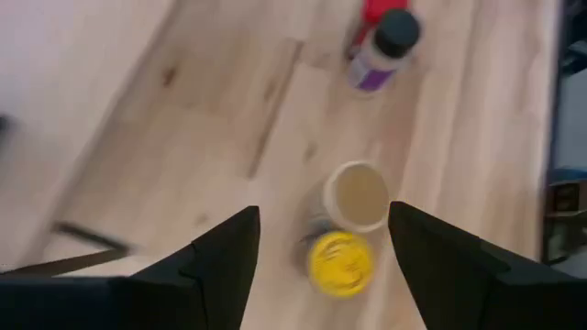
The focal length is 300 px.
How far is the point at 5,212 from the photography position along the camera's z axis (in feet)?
0.544

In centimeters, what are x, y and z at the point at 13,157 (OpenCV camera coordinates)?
(-16.6, -0.6, 17.3)

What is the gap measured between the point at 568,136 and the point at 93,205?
0.612 m

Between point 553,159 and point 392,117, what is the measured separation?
24.4 cm

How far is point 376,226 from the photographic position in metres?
0.234

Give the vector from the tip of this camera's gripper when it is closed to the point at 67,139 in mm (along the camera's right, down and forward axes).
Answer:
(-150, -36, 70)

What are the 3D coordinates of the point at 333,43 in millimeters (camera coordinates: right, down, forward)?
(51, -167, 399)

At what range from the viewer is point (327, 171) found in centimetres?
35.6

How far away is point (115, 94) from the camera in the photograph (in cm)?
19.0

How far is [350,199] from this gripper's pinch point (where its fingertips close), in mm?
133

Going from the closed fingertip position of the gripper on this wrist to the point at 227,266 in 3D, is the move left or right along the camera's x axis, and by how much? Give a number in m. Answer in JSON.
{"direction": "left", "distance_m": 0.028}

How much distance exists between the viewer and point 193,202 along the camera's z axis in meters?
0.324

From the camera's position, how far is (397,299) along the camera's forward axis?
0.335 metres

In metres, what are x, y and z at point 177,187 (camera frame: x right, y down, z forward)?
(-0.129, 0.022, 0.324)

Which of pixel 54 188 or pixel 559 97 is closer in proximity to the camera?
pixel 54 188

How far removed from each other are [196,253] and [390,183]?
32.8 cm

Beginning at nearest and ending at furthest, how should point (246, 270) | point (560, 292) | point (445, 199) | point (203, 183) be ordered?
point (560, 292) < point (246, 270) < point (203, 183) < point (445, 199)

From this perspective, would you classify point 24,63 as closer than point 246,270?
No

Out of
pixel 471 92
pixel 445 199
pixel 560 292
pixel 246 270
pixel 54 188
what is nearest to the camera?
pixel 560 292

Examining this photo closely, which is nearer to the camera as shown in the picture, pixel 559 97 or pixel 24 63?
pixel 24 63

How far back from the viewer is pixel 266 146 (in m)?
0.351

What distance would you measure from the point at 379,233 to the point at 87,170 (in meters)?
0.331

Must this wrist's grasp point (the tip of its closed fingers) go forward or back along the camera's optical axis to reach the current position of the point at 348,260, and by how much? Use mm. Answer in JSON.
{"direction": "forward", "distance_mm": 117}

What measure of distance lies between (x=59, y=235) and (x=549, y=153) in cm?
61.6

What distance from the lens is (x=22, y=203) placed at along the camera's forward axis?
0.552 feet

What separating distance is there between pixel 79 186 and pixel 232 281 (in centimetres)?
30.8

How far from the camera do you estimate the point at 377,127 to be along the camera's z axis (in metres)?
0.380
